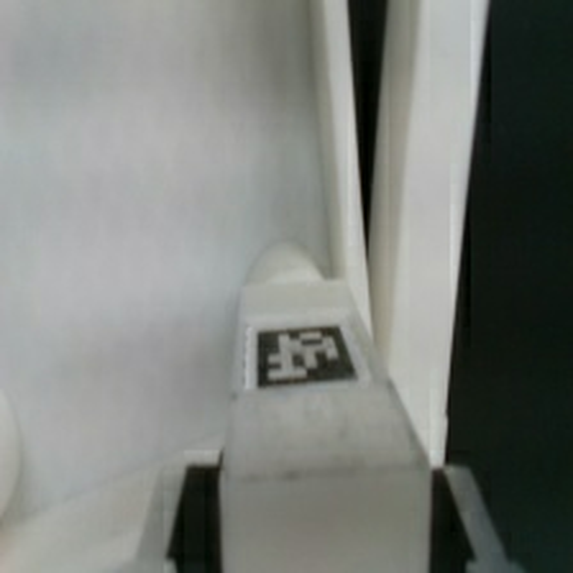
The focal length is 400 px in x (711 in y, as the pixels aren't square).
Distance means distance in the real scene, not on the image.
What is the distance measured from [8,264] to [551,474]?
0.22 metres

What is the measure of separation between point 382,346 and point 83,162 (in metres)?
0.11

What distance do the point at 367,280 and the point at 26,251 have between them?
4.58 inches

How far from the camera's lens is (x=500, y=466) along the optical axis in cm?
16.9

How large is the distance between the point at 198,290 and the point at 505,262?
118 mm

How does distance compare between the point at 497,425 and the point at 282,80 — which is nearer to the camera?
the point at 282,80

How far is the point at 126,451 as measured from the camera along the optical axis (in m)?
0.15

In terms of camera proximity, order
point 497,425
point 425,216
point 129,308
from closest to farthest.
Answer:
point 425,216 < point 129,308 < point 497,425

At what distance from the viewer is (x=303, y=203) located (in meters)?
0.15

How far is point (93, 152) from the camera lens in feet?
0.45

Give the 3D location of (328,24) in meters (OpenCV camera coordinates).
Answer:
(0.013, -0.048, 0.135)

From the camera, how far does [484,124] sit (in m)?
0.15

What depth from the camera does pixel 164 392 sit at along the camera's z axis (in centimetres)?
15.0

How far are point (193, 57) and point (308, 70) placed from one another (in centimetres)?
3.9

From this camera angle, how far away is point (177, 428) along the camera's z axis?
15.2 cm

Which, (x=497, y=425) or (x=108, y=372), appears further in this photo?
(x=497, y=425)

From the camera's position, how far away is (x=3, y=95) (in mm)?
131

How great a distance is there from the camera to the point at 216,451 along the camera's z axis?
0.15 metres

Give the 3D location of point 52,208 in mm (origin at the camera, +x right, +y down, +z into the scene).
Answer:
(-81, -14, 137)

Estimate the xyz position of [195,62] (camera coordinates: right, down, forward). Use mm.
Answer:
(-32, -42, 136)

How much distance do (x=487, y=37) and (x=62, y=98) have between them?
0.484ft

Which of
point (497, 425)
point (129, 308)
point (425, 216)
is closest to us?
point (425, 216)
